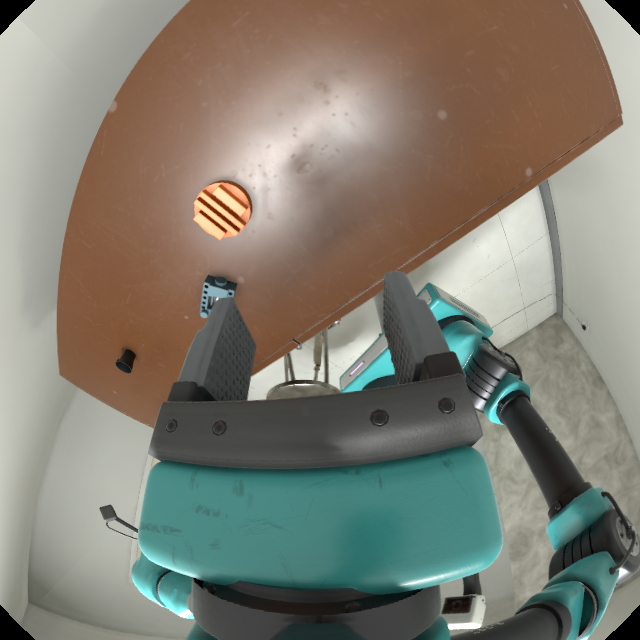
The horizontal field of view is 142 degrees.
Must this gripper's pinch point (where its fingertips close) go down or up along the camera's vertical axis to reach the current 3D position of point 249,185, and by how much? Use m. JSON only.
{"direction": "up", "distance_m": 0.137}

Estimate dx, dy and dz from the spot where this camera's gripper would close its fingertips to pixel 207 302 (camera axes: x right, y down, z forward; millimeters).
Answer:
(-146, -20, 190)

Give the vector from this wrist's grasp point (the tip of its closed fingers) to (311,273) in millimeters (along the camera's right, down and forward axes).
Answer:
(-7, -54, 187)

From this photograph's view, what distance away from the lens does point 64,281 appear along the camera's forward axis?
11.49 inches

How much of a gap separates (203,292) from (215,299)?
21 millimetres

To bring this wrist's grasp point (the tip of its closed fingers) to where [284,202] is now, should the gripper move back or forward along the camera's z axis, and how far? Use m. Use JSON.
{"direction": "forward", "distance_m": 0.122}

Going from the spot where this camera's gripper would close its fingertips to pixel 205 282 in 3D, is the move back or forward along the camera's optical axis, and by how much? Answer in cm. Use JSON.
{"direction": "forward", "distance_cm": 16.8}

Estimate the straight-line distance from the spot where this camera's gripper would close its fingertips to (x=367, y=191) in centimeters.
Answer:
18.4

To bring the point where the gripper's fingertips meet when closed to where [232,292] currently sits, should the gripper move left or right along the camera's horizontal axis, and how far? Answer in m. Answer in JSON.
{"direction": "left", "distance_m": 0.106}

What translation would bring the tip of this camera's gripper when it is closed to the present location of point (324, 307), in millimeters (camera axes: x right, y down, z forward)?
(10, -14, 226)

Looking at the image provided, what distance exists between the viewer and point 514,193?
0.234m

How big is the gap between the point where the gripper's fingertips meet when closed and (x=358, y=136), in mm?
195

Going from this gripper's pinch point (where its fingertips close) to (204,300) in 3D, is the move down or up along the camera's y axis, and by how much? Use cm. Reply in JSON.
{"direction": "up", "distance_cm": 2.2}

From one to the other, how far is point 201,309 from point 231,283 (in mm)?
59

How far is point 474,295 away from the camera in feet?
5.335

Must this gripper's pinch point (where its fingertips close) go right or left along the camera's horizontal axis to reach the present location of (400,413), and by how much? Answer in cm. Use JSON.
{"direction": "right", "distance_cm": 2.4}

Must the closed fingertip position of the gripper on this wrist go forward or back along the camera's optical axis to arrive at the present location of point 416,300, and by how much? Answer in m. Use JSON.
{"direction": "back", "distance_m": 0.034}

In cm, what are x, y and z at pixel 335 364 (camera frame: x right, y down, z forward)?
(12.8, 36.7, 210.2)

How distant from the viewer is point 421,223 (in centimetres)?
27.1

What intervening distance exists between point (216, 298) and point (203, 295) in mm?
18
